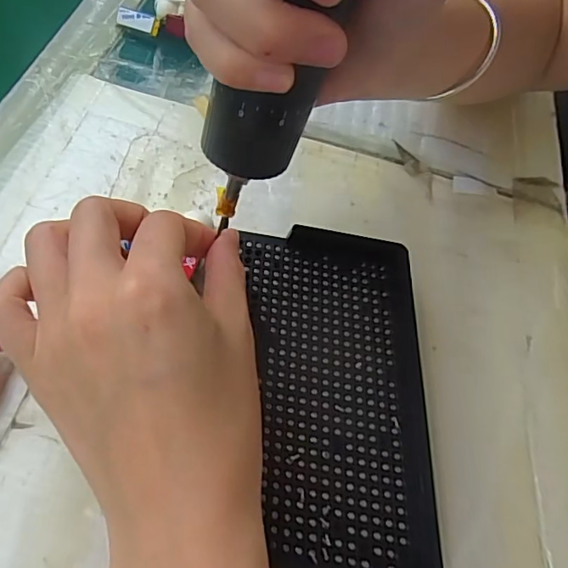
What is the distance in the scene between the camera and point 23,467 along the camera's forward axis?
0.20 metres

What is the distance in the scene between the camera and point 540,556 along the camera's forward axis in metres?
0.24

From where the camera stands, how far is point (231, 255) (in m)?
0.21

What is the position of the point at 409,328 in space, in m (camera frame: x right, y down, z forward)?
(0.053, 0.017, 0.259)

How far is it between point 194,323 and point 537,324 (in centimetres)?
20.0

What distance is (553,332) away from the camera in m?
0.29

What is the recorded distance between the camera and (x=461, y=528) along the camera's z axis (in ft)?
0.78

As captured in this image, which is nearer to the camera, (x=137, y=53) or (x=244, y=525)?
(x=244, y=525)

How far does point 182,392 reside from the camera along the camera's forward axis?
0.16 meters

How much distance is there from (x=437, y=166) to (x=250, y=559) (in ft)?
0.81

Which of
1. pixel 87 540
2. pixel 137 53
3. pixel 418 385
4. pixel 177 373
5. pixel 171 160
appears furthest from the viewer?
pixel 137 53

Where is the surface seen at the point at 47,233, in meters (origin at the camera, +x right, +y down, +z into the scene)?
(-0.085, -0.018, 0.171)

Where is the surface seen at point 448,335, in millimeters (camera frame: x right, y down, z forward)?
(74, 21, 278)

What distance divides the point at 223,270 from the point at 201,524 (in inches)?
3.35

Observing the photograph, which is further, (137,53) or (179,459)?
(137,53)

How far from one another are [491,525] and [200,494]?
0.14 metres

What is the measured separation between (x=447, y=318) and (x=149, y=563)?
18.3 centimetres

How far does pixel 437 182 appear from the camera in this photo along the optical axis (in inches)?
12.79

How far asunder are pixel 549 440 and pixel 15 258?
0.851ft

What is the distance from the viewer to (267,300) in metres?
0.25

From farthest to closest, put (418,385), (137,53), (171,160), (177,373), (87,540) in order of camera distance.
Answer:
(137,53)
(171,160)
(418,385)
(87,540)
(177,373)

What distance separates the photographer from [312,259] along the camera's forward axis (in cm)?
26.2

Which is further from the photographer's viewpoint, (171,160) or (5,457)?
(171,160)
